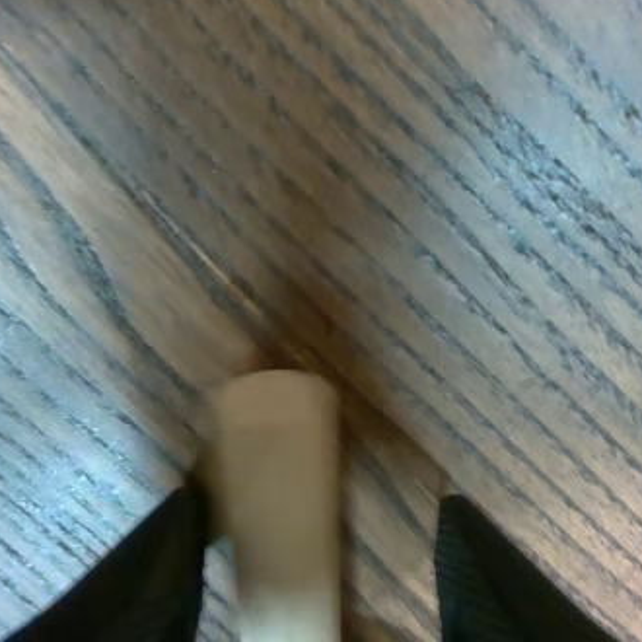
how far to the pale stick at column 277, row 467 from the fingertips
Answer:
13 mm.
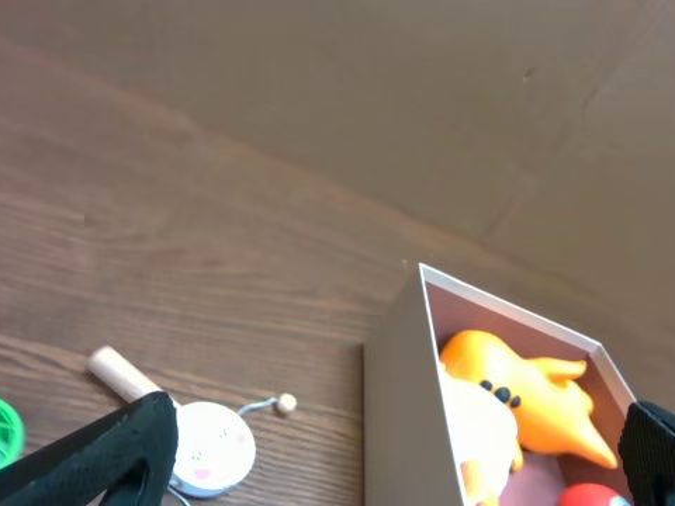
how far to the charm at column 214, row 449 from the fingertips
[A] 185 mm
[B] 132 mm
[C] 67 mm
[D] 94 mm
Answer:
A
